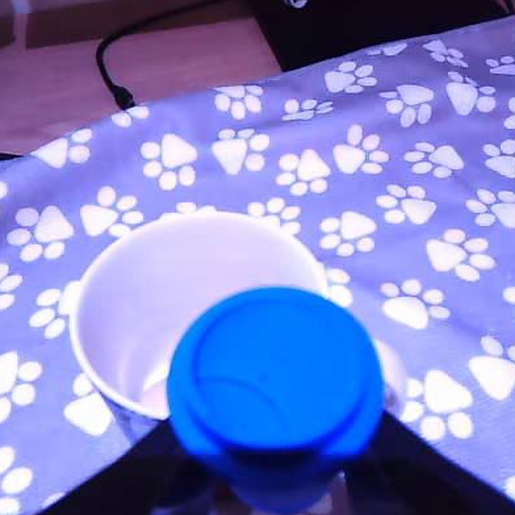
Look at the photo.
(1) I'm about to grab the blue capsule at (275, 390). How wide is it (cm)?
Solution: 3.3cm
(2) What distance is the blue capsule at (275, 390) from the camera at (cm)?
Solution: 9.1cm
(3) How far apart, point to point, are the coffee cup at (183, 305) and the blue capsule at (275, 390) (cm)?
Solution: 14.5cm
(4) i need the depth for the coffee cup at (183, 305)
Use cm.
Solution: 23.2cm
